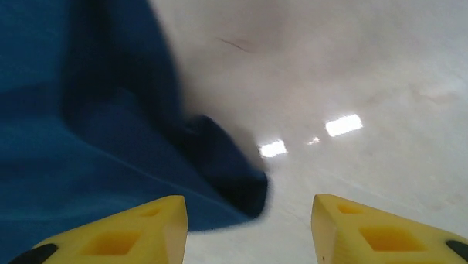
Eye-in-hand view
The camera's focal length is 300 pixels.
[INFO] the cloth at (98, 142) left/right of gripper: Left
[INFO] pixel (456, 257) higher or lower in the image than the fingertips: Lower
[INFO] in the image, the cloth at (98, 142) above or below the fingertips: Above
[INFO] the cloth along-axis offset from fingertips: 2.8 cm
